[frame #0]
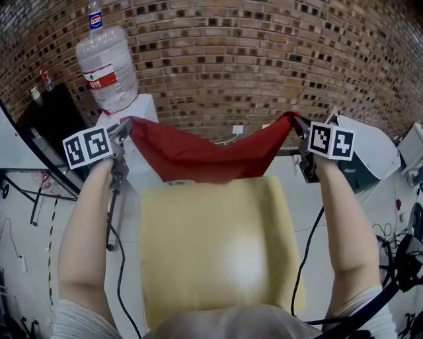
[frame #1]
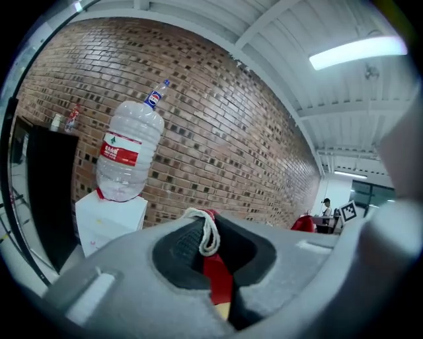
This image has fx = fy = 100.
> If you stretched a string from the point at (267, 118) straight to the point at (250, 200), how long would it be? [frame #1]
I'd say 1015 mm.
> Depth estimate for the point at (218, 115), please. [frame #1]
Maybe 805 mm.
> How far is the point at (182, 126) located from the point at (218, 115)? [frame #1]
That's roughly 330 mm.
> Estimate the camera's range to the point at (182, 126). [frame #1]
It's 702 mm away.
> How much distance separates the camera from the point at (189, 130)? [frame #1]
Maybe 727 mm.
